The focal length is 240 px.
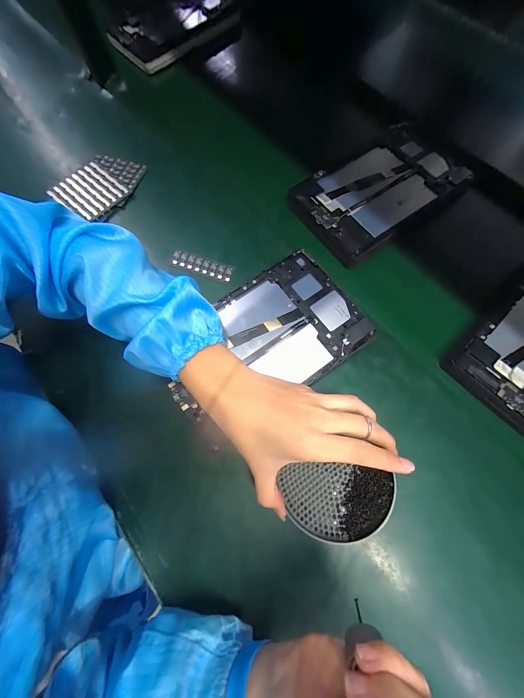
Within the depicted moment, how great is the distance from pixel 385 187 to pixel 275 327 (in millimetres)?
281

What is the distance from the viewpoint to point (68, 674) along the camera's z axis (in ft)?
0.732

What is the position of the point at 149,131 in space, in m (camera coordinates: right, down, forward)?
(-0.261, -0.506, 0.566)

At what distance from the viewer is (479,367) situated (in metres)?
0.288

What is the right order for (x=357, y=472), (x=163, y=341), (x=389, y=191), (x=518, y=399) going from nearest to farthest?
1. (x=163, y=341)
2. (x=357, y=472)
3. (x=518, y=399)
4. (x=389, y=191)

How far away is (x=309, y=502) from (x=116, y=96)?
0.820 meters

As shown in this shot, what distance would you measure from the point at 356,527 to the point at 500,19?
3.457ft

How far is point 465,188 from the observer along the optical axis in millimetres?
381

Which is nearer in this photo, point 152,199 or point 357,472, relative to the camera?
point 357,472

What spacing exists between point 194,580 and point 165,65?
88.7cm

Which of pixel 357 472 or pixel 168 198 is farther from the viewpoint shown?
pixel 168 198

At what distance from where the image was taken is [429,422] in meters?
0.298

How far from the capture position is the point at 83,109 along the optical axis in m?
0.572

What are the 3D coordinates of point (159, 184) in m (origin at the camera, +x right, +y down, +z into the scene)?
(-0.272, -0.434, 0.646)

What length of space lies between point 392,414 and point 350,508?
0.126 metres

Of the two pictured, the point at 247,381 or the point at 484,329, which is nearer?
the point at 247,381

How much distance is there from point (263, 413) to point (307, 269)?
8.05 inches

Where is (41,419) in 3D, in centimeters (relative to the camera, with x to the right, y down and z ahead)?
(-23.0, 7.4, 25.4)

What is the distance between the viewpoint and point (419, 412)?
0.302 metres

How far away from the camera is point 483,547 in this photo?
9.94 inches

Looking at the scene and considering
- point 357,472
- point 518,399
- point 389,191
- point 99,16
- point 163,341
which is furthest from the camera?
point 99,16

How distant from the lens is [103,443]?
0.998 feet

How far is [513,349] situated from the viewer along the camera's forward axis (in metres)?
0.295
